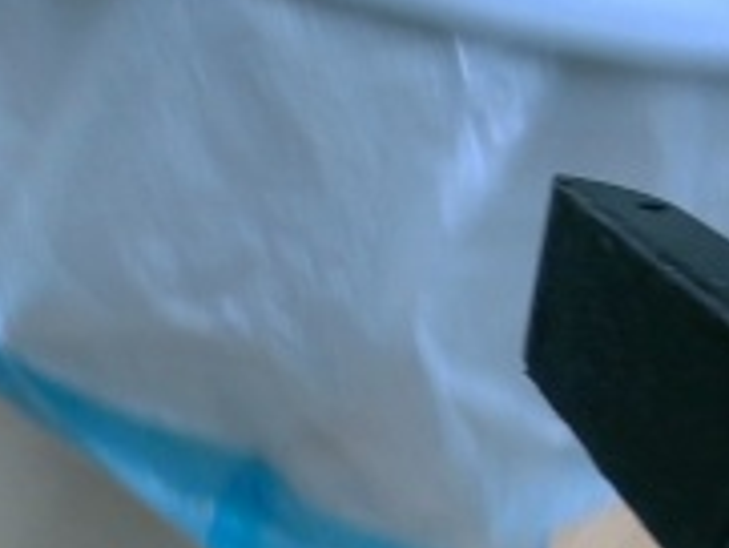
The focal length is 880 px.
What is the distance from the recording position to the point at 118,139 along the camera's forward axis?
129 mm

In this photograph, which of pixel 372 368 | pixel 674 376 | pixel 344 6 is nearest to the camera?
pixel 674 376

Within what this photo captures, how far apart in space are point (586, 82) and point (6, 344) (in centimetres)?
10.6

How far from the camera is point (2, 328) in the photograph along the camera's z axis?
0.150 metres

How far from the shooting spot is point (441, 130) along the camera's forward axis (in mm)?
125

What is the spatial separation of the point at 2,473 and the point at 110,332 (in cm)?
13.0

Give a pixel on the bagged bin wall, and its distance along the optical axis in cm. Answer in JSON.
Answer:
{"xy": [243, 179], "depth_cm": 12.9}

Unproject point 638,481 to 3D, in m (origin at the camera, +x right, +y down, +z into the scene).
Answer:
(0.026, 0.020, 0.092)

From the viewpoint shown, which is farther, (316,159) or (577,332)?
(316,159)

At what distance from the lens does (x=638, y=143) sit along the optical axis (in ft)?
0.442

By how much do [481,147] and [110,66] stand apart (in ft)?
0.179

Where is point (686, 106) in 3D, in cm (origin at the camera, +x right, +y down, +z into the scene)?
(4.4, -2.3, 13.2)

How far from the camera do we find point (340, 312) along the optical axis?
138 millimetres

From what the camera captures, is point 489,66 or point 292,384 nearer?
point 489,66

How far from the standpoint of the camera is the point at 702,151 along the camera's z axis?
0.139 meters

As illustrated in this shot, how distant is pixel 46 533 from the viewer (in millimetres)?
252

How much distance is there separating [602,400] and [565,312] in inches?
0.43

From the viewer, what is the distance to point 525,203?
0.135 metres
